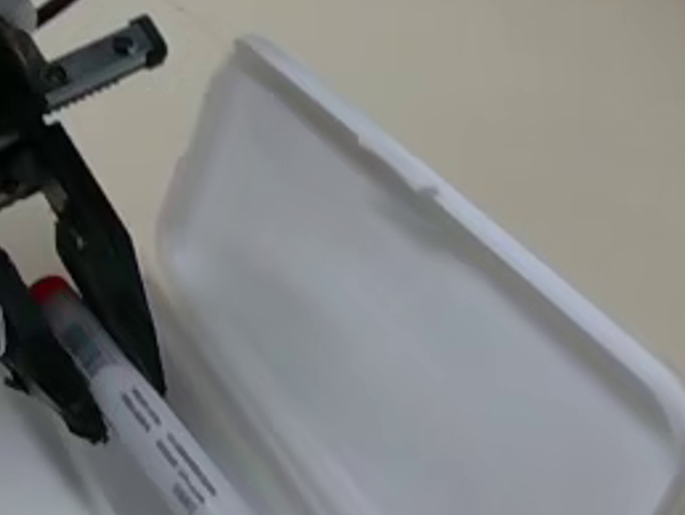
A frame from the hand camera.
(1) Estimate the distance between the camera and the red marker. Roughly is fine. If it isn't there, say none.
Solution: About 26 cm.
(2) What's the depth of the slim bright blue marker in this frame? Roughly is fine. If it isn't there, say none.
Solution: none
